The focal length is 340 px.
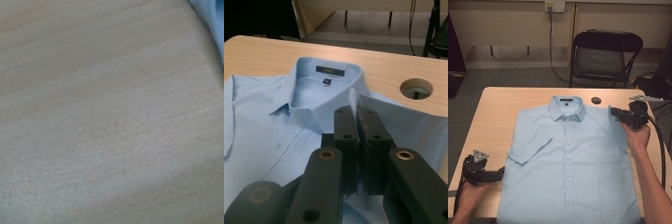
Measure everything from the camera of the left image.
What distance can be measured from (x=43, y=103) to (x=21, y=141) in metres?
0.01

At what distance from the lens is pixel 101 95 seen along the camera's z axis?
11.2 centimetres

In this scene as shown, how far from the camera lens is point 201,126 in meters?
0.11

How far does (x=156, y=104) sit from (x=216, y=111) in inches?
0.75

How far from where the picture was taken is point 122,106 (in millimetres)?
111

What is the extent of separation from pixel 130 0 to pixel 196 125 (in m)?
0.05

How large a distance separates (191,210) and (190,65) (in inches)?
1.88

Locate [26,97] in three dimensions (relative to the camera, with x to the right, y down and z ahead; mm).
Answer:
(-28, -5, 109)

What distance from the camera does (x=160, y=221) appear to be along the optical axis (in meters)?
0.10

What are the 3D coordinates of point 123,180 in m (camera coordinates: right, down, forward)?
(0.003, 0.020, 0.101)

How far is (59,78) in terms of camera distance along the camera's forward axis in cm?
11.3

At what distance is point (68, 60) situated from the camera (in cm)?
11.6

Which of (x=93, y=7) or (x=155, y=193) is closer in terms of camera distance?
(x=155, y=193)

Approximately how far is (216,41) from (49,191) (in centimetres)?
7.4

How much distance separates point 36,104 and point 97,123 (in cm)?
2.0

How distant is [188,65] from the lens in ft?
0.39

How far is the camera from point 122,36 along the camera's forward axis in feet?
0.40

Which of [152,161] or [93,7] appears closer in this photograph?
[152,161]

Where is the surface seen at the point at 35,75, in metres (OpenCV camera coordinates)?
(-0.026, -0.012, 0.113)

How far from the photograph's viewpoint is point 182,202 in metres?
0.10
